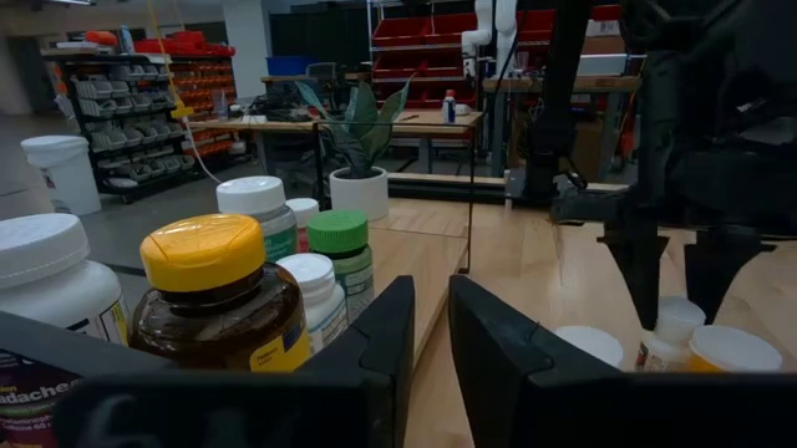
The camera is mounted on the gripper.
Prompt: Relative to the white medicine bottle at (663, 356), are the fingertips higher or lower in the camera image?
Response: In the camera image, the fingertips appear higher than the white medicine bottle at (663, 356).

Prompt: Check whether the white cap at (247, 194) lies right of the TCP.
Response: No.

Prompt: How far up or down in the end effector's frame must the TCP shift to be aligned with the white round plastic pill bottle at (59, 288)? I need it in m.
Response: Go 0.037 m down.

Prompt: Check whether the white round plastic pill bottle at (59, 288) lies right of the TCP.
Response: No.

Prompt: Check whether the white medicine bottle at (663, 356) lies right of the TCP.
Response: Yes.

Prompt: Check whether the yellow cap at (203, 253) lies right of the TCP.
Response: No.

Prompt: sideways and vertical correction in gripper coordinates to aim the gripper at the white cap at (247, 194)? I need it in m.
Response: Move the gripper 0.126 m left and 0.024 m down.

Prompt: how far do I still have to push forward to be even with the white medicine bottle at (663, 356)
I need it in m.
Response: Roughly 0.159 m ahead of the tips.

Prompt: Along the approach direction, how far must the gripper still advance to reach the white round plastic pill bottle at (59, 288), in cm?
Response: Approximately 7.2 cm.

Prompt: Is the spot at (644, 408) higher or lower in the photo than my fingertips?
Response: In the photo, the spot at (644, 408) appears lower than the fingertips.

